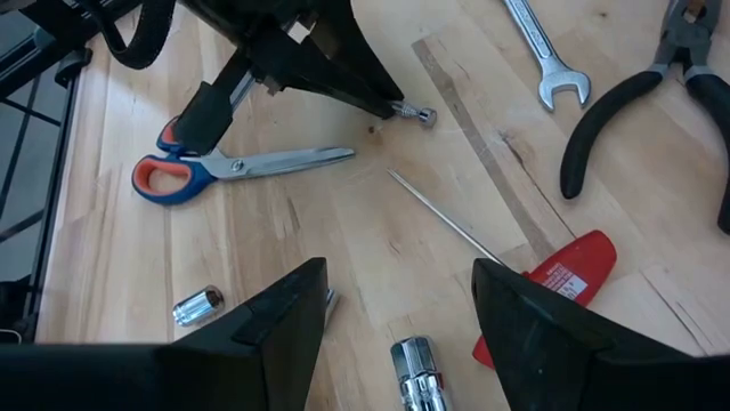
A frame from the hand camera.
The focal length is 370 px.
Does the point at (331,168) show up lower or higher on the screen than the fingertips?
Higher.
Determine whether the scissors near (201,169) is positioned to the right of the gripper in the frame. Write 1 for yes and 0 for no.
0
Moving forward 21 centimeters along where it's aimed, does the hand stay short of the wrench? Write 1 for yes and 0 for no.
0
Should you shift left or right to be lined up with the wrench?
Right.
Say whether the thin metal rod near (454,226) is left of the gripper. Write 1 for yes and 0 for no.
0
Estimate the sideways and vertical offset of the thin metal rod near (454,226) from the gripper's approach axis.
3.6 centimeters to the right / 2.3 centimeters down.
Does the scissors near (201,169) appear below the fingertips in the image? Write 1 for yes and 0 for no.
0.
